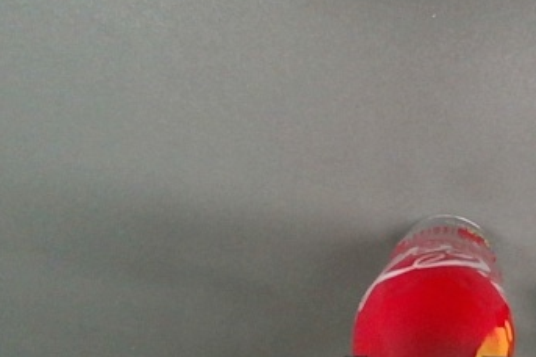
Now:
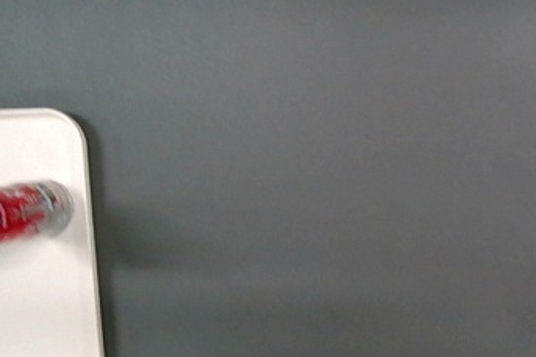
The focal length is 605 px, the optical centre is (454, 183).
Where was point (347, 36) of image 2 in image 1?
[191, 20]
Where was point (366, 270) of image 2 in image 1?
out of view
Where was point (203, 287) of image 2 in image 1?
out of view
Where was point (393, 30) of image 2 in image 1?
[274, 26]
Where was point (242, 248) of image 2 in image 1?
out of view
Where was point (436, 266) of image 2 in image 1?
out of view
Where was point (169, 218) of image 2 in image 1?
out of view
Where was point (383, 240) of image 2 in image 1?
out of view
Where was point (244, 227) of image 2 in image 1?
out of view
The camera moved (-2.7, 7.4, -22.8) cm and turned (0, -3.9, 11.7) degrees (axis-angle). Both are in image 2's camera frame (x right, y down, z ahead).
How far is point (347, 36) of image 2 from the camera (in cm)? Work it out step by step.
Same point in image 1: (191, 20)
Lens distortion: small
With the camera's turn undone = (191, 20) rotated by (0, 3.9, -11.7) degrees = (212, 76)
Shift in x = 212 - 347 = -135 px
Pixels from centre = 212 - 454 = -242 px
Depth = (focal length * move right - pixels from centre * move ahead) / shift = (605 * (-2.7) - (-242) * (-22.8)) / (-135) = (-1633.5 - 5517.6) / (-135) = -7151.1 / (-135) = 53.0 cm
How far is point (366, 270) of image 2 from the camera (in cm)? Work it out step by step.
Same point in image 1: out of view, so can't triangulate
Depth by eye ~ 54.2 cm
